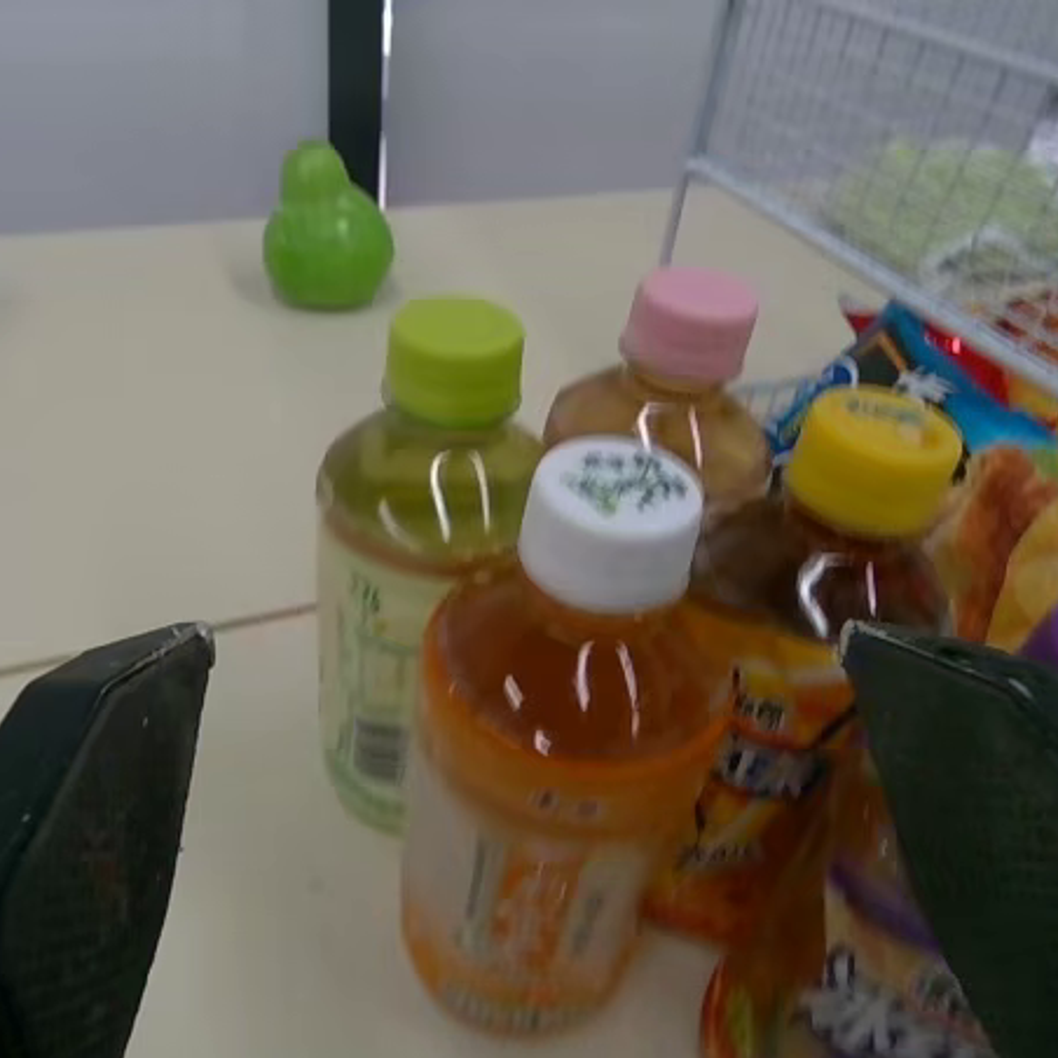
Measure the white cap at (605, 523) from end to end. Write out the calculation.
Real size ≈ 2.8 cm
Edge pixels: (528, 507), (693, 543)
Apparent size = √((693 - 528)² + (543 - 507)²) = 169 px
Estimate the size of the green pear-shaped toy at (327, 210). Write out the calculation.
Real size ≈ 8.7 cm
Edge pixels: (327, 143), (327, 307)
Apparent size = 307 - 143 = 164 px
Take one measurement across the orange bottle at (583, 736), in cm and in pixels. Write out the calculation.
Real size ≈ 5.6 cm
Edge pixels: (418, 715), (711, 754)
Apparent size = √((711 - 418)² + (754 - 715)²) = 296 px
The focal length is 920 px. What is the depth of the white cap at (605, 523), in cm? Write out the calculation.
Depth = focal length × real size / apparent size = 920 × 2.8 / 169 = 15.2 cm
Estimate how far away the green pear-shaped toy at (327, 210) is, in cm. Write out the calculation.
Depth = focal length × real size / apparent size = 920 × 8.7 / 164 = 48.8 cm
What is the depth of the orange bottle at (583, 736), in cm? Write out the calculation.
Depth = focal length × real size / apparent size = 920 × 5.6 / 296 = 17.4 cm
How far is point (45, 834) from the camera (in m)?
0.062
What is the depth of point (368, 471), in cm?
21.0
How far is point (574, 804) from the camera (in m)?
0.165
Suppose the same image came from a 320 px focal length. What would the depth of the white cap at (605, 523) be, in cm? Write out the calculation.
Depth = focal length × real size / apparent size = 320 × 2.8 / 169 = 5.3 cm
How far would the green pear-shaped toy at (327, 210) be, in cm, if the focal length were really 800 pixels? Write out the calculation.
Depth = focal length × real size / apparent size = 800 × 8.7 / 164 = 42.4 cm
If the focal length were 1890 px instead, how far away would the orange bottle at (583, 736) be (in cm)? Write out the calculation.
Depth = focal length × real size / apparent size = 1890 × 5.6 / 296 = 35.8 cm
